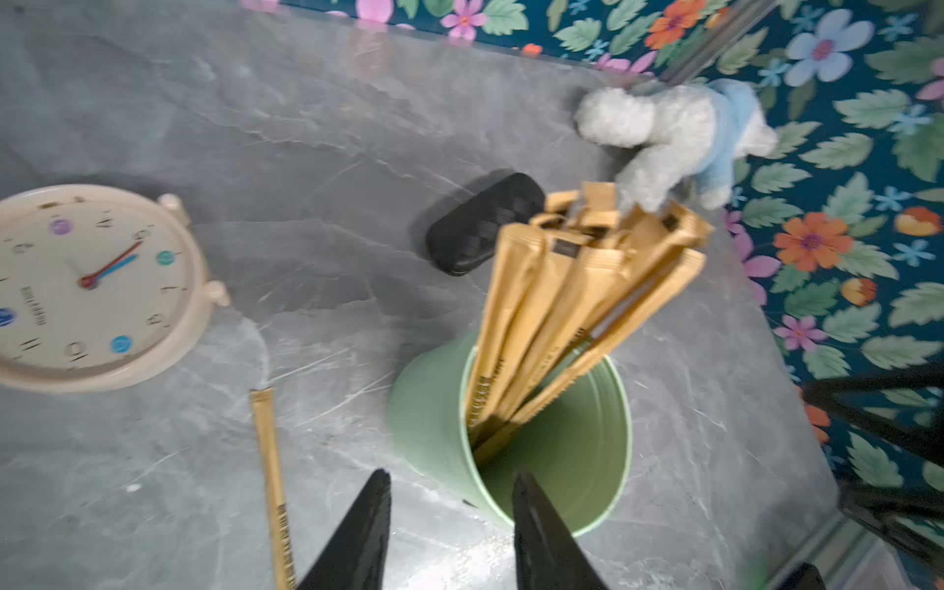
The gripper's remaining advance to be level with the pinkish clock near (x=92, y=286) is 13.0cm.
